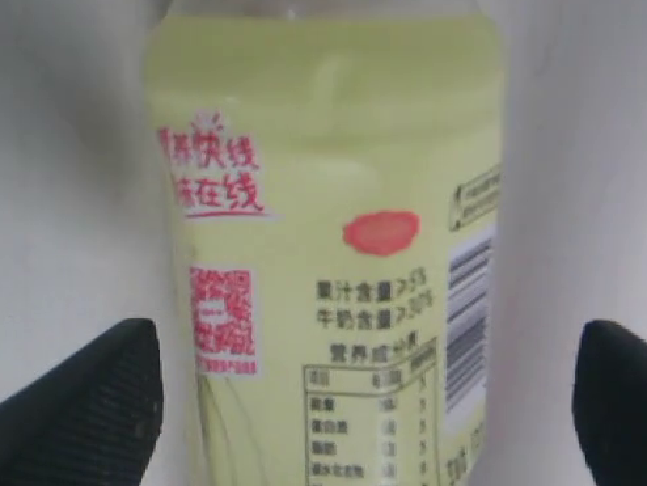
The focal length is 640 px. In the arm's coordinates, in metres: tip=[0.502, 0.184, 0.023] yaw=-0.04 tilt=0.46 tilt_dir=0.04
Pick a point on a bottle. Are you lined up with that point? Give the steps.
Bottle: at (330, 265)
Where the gripper would land: (364, 360)
Gap right in the picture ≈ -0.012 m
Gap up in the picture ≈ 0.027 m
Picture right, in the arm's axes = (cos(yaw), sin(yaw)) = (cos(-0.04), sin(-0.04)) = (0.999, -0.040)
Picture up, in the arm's axes = (-sin(yaw), cos(yaw)) = (0.040, 0.999)
Move = gap right · picture right + gap up · picture up = -0.012 · (0.999, -0.040) + 0.027 · (0.040, 0.999) = (-0.011, 0.027) m
Goal = tip + move = (0.502, 0.184) + (-0.011, 0.027) = (0.491, 0.211) m
Length of the move = √((-0.011)² + 0.027²) = 0.029 m
Lined up (within 0.02 m)? 0.029 ≥ 0.02, so no
